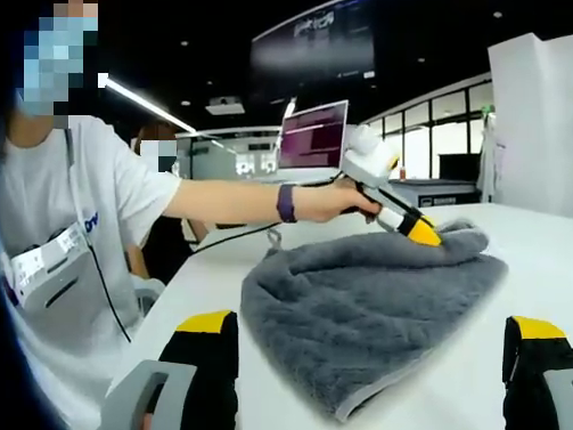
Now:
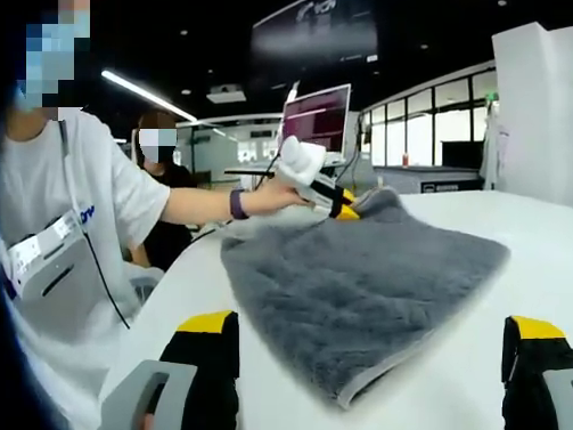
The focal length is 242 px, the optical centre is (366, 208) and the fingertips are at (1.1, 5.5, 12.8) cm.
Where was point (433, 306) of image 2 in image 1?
[432, 324]
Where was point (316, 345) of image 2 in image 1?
[316, 361]
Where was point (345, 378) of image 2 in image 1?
[343, 394]
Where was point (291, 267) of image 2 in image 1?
[293, 285]
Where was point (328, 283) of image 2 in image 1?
[329, 301]
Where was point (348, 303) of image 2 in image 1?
[348, 321]
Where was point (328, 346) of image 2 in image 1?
[328, 362]
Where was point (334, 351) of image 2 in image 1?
[333, 368]
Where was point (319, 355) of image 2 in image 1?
[319, 371]
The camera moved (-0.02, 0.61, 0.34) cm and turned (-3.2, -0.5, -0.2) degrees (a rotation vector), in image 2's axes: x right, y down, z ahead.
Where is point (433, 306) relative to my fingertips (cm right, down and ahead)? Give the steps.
In image 1: (432, 324)
Lens distortion: too large to triangulate
Depth ≈ 20.2 cm
Right of the camera ≈ 6.1 cm
Down from the camera ≈ 8.9 cm
From the fingertips = (right, down, depth) − fingertips = (6.1, 8.9, 20.2) − (1.1, 5.5, 12.8) = (5.0, 3.4, 7.4) cm
Would the fingertips close on that exact spot? no
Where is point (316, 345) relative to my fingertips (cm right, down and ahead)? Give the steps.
In image 1: (316, 361)
Lens distortion: too large to triangulate
Depth ≈ 15.1 cm
Right of the camera ≈ -3.6 cm
Down from the camera ≈ 9.8 cm
From the fingertips = (right, down, depth) − fingertips = (-3.6, 9.8, 15.1) − (1.1, 5.5, 12.8) = (-4.7, 4.3, 2.3) cm
Would the fingertips close on that exact spot? no
